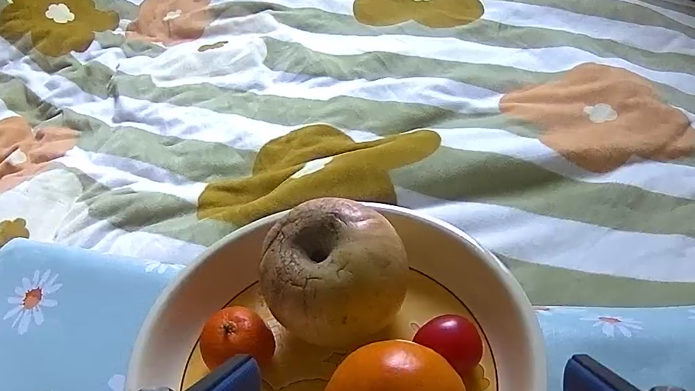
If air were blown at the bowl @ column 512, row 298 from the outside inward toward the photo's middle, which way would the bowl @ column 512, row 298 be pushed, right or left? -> left
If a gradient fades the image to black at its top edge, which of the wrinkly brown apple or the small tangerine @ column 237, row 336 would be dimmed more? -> the wrinkly brown apple
